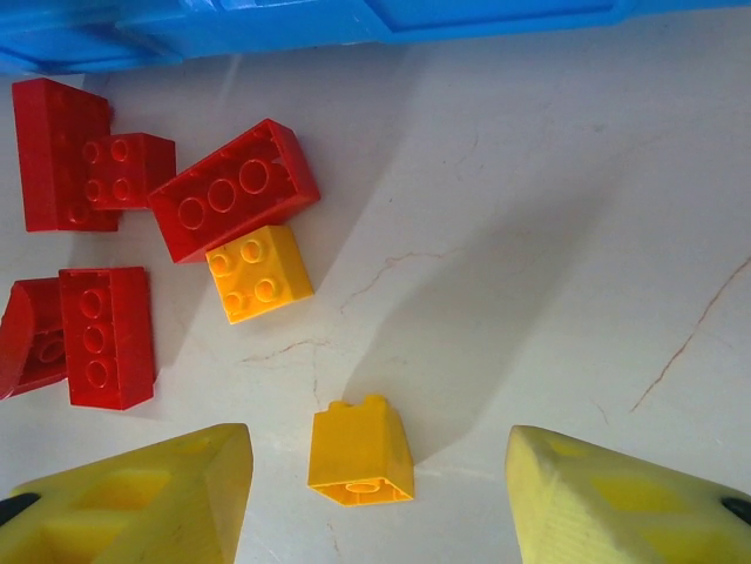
> How wide do my fingers need to spread to hold the yellow lego in centimeters?
3.9 centimetres
> What distance is the yellow lego from the camera at in centimeters?
16.9 centimetres
